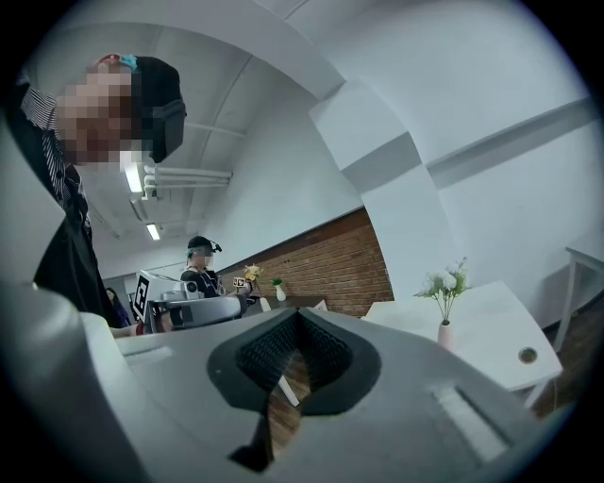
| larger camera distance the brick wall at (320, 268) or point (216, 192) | Point (216, 192). |
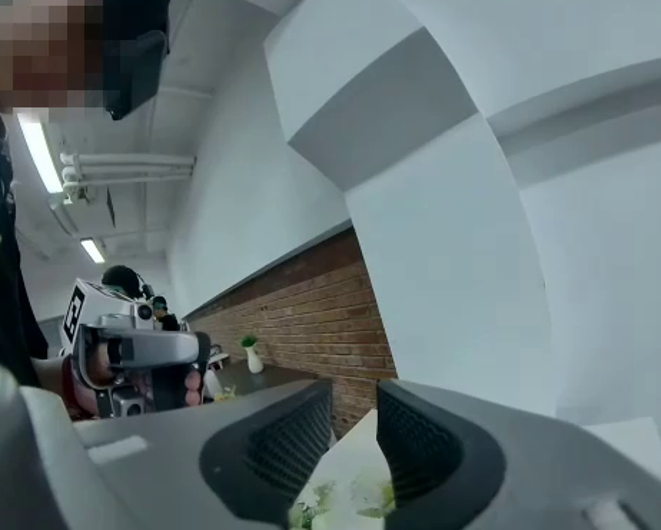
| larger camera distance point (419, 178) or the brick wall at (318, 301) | The brick wall at (318, 301). |
